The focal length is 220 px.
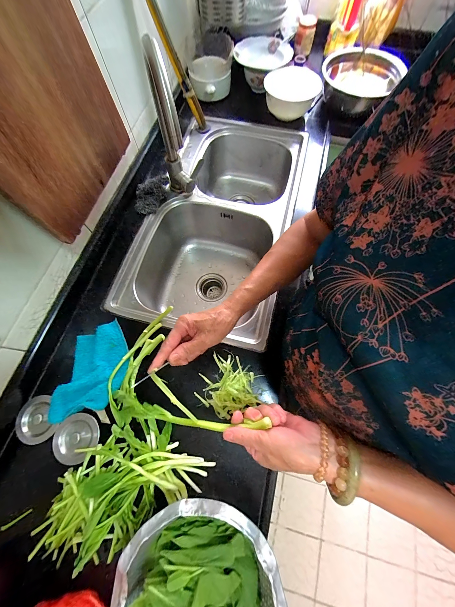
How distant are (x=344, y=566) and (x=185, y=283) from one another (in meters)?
1.424

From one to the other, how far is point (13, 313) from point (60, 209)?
22.1 centimetres

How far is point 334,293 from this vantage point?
216 mm

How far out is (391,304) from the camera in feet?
0.597

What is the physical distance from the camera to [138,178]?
2.301ft

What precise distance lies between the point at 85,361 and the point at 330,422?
49.1 centimetres

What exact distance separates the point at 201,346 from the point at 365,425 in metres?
0.222

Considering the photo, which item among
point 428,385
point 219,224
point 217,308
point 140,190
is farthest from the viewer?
point 219,224

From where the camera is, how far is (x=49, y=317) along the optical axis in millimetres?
503

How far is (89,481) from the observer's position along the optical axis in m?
0.385

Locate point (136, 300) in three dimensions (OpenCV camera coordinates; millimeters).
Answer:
(-242, -9, 590)

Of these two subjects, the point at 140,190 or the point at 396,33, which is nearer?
the point at 140,190

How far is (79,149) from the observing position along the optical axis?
1.393 feet

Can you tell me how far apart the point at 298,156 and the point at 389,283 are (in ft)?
2.468

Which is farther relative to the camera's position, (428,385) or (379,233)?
(379,233)

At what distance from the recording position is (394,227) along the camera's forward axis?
18.1cm

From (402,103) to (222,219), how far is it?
61.5 cm

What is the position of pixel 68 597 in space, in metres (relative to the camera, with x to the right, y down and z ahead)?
(-0.251, 0.464, 0.353)

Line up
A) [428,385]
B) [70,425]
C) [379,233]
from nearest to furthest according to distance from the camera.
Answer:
1. [428,385]
2. [379,233]
3. [70,425]

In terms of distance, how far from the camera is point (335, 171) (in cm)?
30.0

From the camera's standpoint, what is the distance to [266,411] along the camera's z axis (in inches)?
12.44

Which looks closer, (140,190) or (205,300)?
(140,190)

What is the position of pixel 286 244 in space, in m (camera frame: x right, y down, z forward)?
(0.104, -0.103, 0.393)
